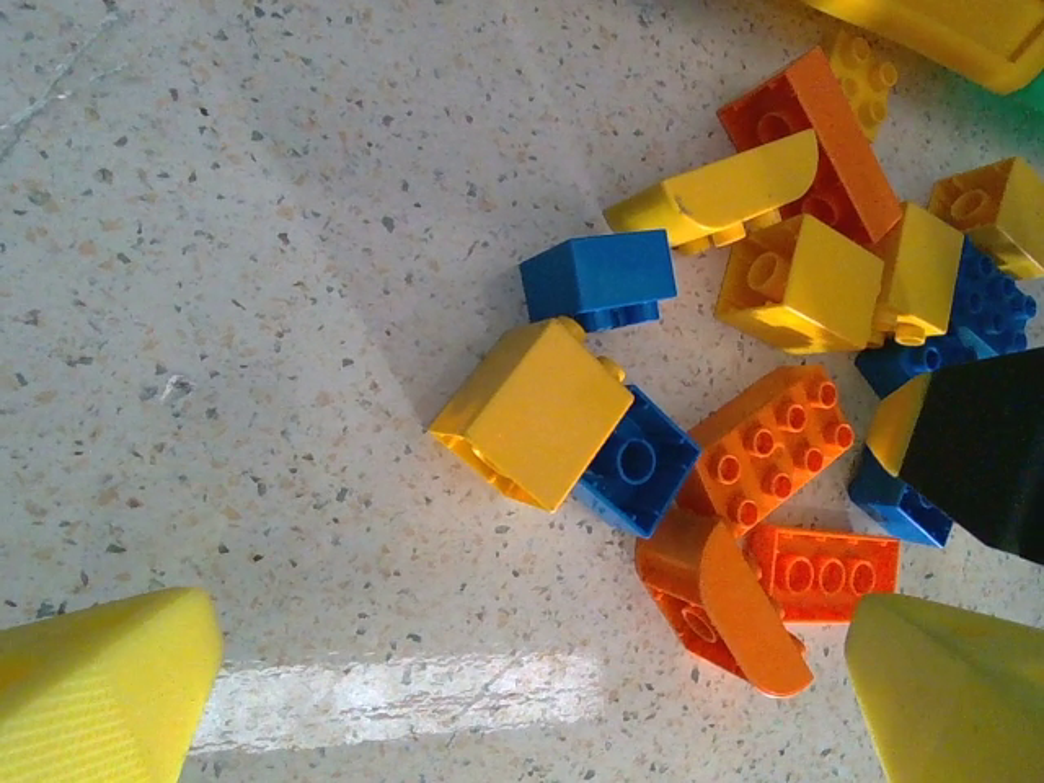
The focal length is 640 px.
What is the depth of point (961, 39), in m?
0.22
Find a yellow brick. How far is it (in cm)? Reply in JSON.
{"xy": [542, 403], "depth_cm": 15.8}
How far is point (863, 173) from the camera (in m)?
0.21
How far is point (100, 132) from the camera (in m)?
0.15
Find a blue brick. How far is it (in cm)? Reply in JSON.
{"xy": [610, 281], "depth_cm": 16.7}
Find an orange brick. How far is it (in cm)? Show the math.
Pixel: (853, 199)
Endpoints: (767, 80), (871, 244)
Size in the image = √((871 − 767)² + (244 − 80)²) = 194 px
Physical size ≈ 6.3 cm
Depth = focal length × physical size / size in the image = 640 × 6.3 / 194 = 20.8 cm
